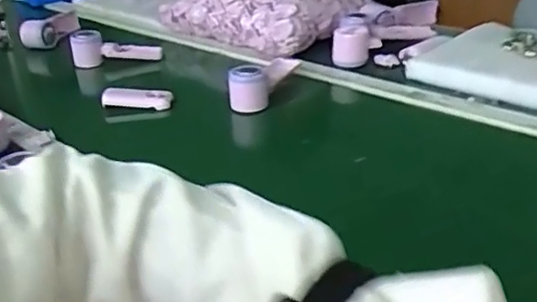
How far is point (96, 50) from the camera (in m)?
1.090
